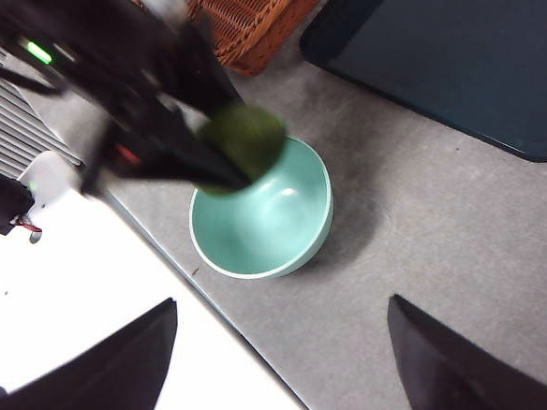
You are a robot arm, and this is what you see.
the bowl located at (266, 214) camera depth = 37.9cm
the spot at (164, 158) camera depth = 23.6cm
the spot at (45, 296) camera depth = 45.2cm
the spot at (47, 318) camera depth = 44.0cm
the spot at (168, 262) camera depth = 41.2cm
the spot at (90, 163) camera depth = 25.4cm
